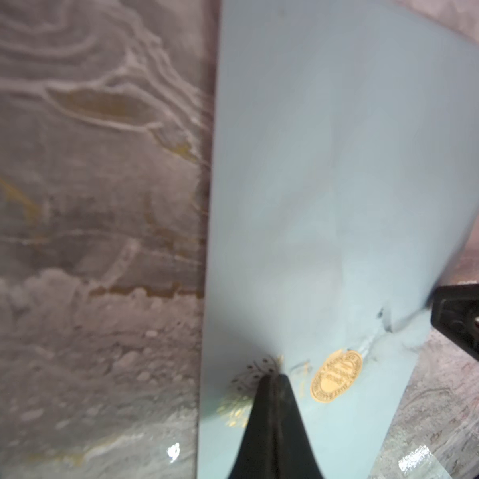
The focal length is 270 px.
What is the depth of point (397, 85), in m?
0.071
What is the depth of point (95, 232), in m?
0.055
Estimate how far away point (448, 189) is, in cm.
9.6
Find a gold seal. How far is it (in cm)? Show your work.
Pixel: (337, 373)
Edge pixels: (316, 400), (355, 351)
Span in the image = √((355 - 316)² + (400 - 351)²) = 63 px
True span ≈ 2.6 cm
Depth = focal length · true span / span in the image = 270 · 2.6 / 63 = 11.1 cm
